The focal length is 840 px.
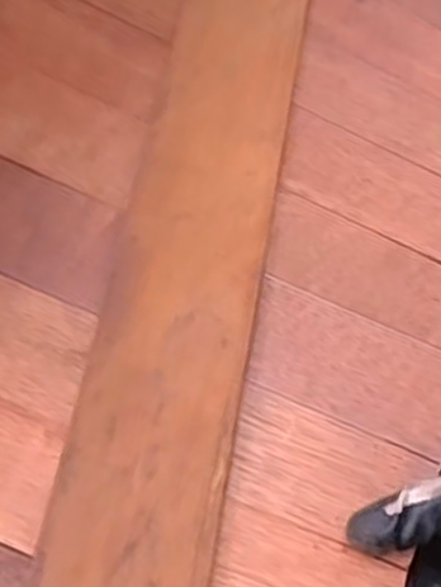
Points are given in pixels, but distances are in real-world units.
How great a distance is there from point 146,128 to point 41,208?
0.077 metres

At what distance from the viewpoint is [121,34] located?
53.0cm

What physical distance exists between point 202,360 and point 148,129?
150 mm

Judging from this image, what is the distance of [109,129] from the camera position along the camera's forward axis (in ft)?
1.647

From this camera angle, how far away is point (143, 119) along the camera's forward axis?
0.503 metres

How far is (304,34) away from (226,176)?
0.118 meters

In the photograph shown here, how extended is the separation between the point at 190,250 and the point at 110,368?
75mm

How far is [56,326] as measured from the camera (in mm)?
457

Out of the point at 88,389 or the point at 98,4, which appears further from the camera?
the point at 98,4

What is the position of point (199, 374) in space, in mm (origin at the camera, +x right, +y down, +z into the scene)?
(-10, 40, 433)

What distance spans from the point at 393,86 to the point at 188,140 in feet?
0.436

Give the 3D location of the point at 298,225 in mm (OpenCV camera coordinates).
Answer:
(44, -39, 470)

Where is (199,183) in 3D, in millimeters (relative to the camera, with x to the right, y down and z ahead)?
(-12, -63, 477)

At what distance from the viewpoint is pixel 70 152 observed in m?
0.497

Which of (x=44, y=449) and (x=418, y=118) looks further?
(x=418, y=118)

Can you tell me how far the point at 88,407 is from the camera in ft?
1.409

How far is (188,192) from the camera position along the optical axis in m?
0.476

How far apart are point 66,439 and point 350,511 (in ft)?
0.466

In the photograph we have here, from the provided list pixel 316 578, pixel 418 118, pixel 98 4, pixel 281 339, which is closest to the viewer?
pixel 316 578

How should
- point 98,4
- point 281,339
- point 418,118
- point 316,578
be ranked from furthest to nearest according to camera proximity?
point 98,4 > point 418,118 > point 281,339 > point 316,578

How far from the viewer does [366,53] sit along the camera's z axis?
51.4cm

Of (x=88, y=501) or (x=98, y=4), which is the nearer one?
(x=88, y=501)

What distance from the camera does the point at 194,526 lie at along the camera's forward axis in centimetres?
40.4
